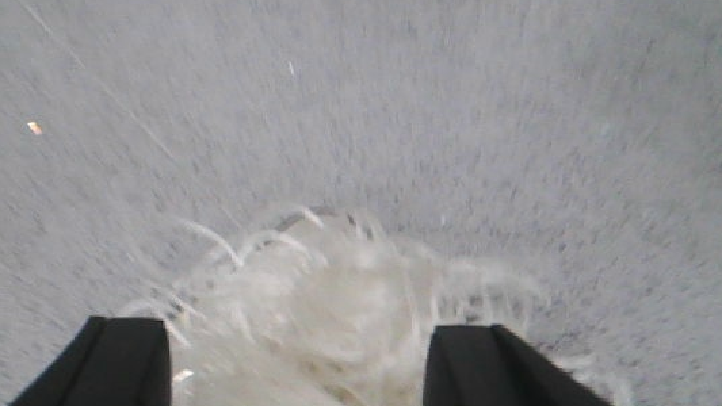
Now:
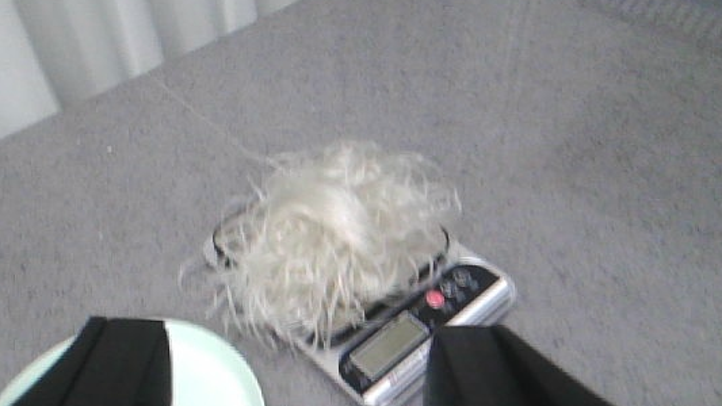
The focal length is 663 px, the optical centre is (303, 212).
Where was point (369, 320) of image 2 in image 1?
out of view
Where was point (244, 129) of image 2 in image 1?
[169, 108]
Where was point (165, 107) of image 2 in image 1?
[36, 59]
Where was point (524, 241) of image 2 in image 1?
[690, 382]
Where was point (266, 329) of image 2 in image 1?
out of view
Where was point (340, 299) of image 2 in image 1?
out of view
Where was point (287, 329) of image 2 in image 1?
out of view
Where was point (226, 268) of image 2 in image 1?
out of view
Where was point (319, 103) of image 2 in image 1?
[298, 57]
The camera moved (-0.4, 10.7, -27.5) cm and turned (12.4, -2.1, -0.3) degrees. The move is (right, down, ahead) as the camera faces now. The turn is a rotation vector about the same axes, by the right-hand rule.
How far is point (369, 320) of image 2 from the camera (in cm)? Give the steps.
Same point in image 1: out of view, so can't triangulate
Estimated depth: about 45.8 cm
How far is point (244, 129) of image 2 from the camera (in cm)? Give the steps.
Same point in image 1: (169, 108)
Lens distortion: small
With the camera's turn undone = (169, 108) rotated by (-12.4, 2.1, 0.3) degrees = (196, 252)
Disparity in y = 252 - 129 = 123 px
Pixels from centre = 252 - 212 = 40 px
Depth = (focal length * move down - pixels from centre * move ahead) / disparity = (663 * 10.7 - 40 * (-27.5)) / 123 = (7094.1 - (-1100)) / 123 = 8194.1 / 123 = 66.6 cm
